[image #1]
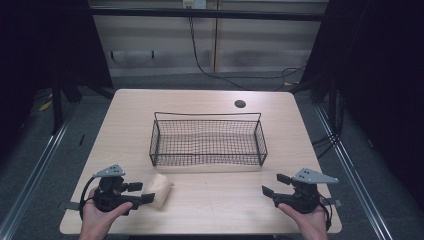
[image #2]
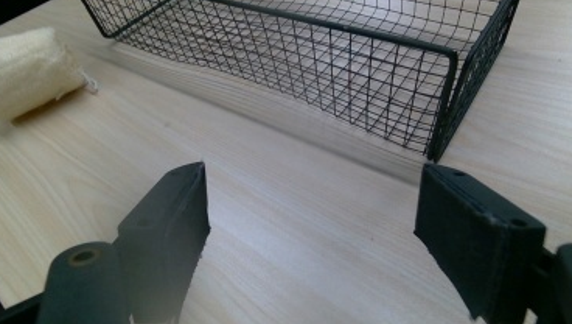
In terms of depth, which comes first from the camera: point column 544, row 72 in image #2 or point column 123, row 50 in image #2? point column 544, row 72 in image #2
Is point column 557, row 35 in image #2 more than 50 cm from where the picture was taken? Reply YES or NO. NO
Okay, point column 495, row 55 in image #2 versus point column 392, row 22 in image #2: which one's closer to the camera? point column 495, row 55 in image #2
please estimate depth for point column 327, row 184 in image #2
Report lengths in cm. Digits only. 20.9
